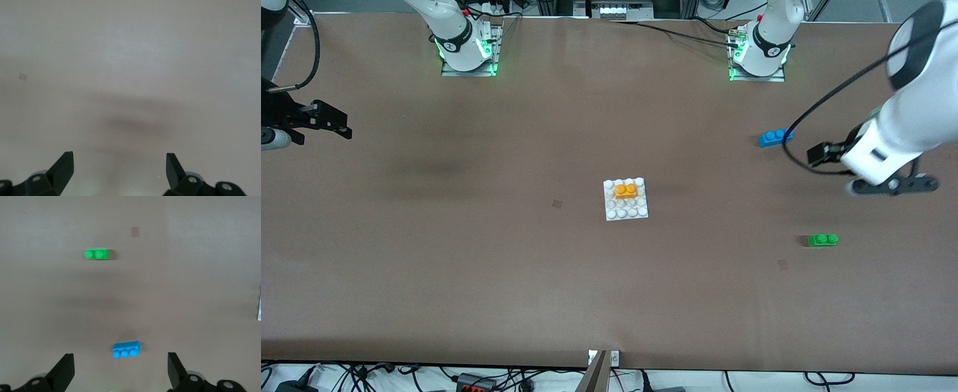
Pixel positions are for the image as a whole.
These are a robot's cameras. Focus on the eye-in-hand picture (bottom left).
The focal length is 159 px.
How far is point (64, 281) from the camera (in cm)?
56.3
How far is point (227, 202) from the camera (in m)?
0.432
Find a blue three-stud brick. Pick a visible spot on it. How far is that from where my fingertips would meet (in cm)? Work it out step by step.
Where the fingertips would meet: pixel (121, 355), depth ≈ 16.4 cm
Blue three-stud brick: pixel (126, 349), depth ≈ 55.8 cm
Forward = object depth - fingertip depth = 55.8 - 16.4 = 39.4 cm
Right of the fingertips ≈ -0.8 cm
Down from the fingertips ≈ 12.8 cm
Straight-line distance = √(forward² + right² + down²) = √(39.4² + (-0.8)² + 12.8²) = 41.4 cm
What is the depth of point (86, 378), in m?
0.670
